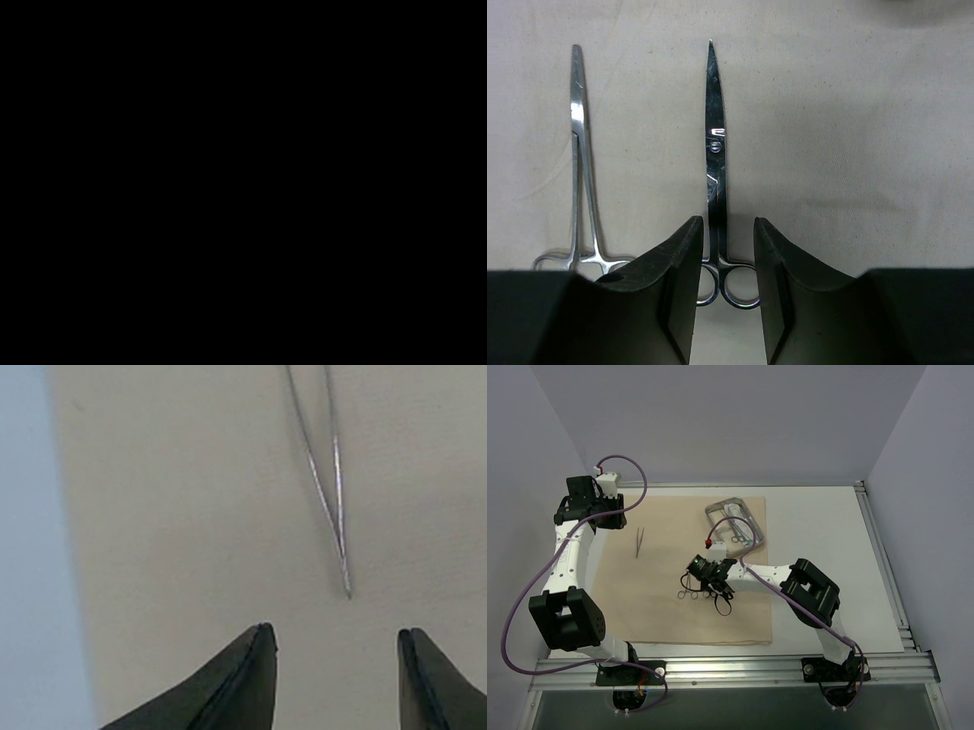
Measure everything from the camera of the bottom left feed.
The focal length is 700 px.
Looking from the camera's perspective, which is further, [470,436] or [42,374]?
[42,374]

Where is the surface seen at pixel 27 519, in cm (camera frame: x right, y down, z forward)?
(-10.4, -1.4, 36.2)

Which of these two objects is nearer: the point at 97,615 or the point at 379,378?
the point at 379,378

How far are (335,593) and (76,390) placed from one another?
0.523 ft

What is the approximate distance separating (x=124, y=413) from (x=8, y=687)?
148 mm

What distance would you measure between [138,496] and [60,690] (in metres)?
0.105

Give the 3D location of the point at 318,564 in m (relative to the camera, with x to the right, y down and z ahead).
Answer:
(0.037, 0.009, 0.340)

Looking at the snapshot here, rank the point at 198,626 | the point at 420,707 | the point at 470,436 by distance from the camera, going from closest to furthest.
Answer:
the point at 420,707 < the point at 470,436 < the point at 198,626

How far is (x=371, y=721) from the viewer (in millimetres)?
339

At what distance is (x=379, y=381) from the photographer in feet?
1.086

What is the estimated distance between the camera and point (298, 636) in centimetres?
34.3

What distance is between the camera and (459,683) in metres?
0.104

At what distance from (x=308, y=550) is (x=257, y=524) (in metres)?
0.028

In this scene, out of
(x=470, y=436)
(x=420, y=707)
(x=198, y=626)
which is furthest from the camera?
(x=198, y=626)

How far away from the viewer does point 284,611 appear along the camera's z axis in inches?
13.52

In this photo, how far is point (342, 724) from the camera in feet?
1.120

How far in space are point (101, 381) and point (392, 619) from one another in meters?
0.183

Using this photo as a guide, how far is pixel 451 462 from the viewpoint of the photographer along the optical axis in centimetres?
32.7

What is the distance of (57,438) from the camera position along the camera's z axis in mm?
357

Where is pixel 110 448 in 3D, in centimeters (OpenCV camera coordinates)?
(-6.3, -4.8, 35.3)

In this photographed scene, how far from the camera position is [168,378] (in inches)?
13.66

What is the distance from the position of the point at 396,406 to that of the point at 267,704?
0.741 ft

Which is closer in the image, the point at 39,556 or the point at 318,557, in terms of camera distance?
the point at 318,557
